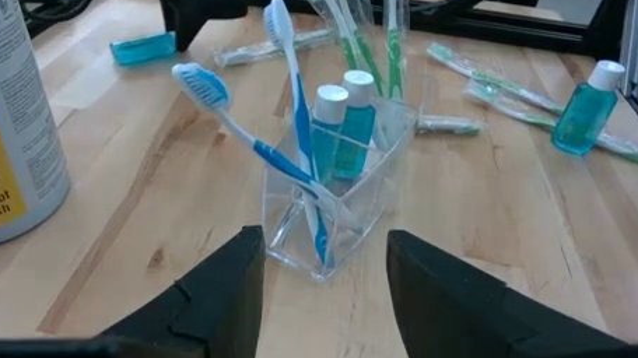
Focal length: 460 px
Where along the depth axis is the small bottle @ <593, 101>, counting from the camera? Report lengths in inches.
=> Approx. 16.4 inches
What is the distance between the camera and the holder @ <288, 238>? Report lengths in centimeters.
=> Approx. 33.6 centimeters
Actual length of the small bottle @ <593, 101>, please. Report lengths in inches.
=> Approx. 3.7 inches
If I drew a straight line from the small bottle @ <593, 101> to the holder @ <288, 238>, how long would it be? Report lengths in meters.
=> Approx. 0.315 meters
